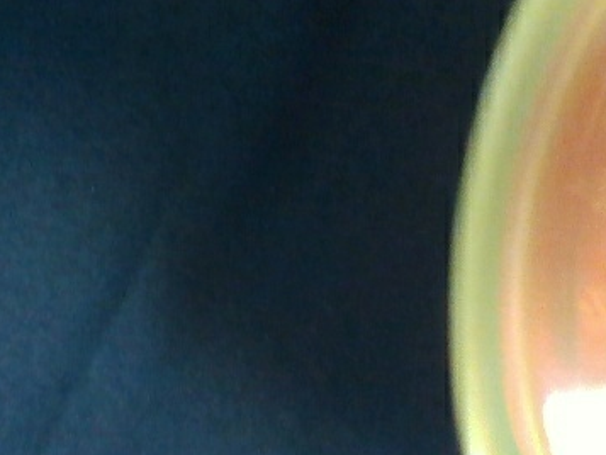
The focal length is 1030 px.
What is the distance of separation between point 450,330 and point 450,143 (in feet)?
0.147

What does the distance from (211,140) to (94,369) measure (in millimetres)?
63

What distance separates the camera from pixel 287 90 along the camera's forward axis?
0.819 ft

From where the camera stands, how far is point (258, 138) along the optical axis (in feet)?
0.818

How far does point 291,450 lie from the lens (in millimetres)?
248

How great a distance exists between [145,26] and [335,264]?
7.4 centimetres

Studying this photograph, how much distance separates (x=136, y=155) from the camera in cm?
24.9

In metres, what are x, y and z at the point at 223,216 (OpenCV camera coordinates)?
(-0.019, -0.003, 0.249)

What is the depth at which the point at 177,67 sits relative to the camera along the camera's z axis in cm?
24.9

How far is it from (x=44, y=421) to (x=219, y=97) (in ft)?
0.294

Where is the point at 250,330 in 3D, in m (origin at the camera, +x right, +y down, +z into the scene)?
(-0.013, 0.025, 0.249)

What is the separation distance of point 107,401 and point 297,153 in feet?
0.249

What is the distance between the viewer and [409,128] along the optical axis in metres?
0.250

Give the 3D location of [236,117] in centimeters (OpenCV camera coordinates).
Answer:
(-1.6, -2.7, 24.9)

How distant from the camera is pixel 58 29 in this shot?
0.815ft

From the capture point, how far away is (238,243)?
249 mm

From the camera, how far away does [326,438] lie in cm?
24.9

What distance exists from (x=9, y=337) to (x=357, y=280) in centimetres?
8.6
